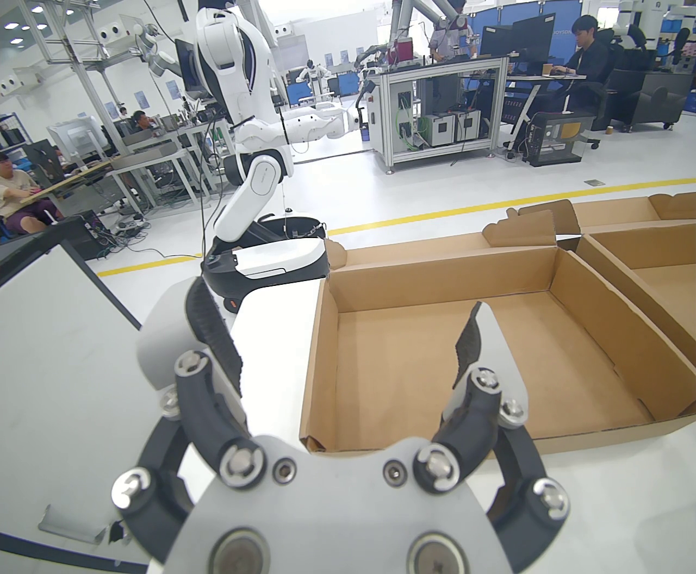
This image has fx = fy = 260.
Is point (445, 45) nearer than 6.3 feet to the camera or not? no
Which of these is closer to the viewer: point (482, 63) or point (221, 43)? point (221, 43)
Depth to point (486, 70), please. 8.2 feet
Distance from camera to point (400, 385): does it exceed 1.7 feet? no
